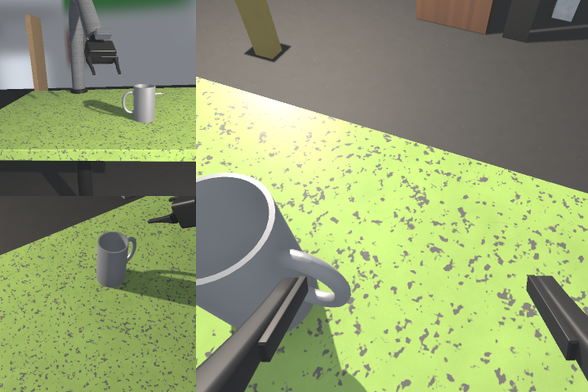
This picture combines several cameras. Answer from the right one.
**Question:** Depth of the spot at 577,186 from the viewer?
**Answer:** 1320 mm

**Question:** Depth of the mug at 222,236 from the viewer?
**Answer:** 226 mm

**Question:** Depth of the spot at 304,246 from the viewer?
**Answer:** 281 mm

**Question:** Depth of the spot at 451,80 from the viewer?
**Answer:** 1729 mm

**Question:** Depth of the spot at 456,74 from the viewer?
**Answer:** 1757 mm

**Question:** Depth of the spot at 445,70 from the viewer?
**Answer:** 1778 mm

